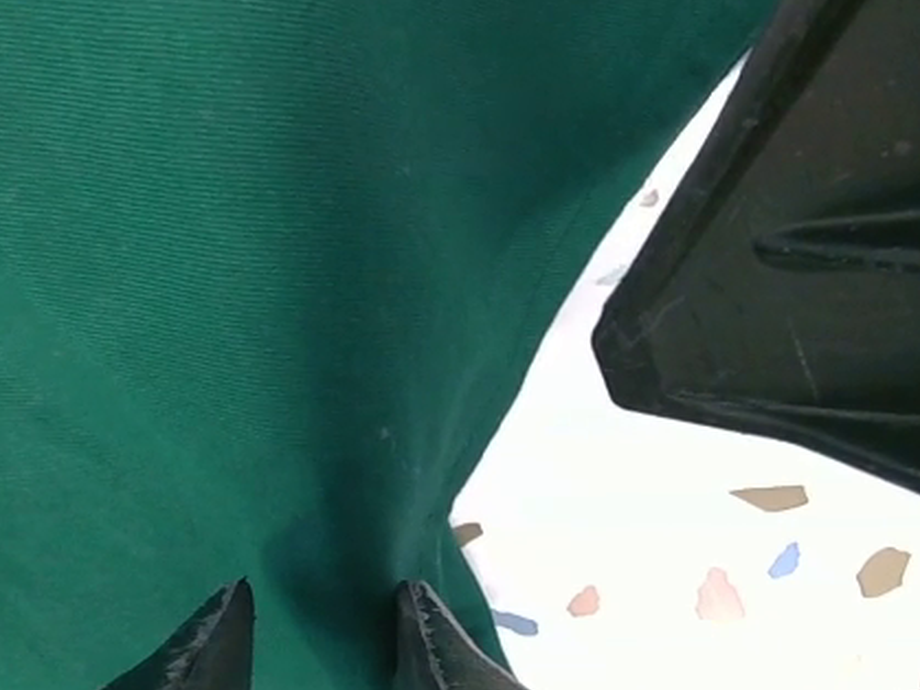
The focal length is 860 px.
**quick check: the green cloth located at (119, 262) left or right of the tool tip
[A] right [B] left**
B

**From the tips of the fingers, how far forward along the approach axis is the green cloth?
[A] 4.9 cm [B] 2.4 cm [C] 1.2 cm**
A

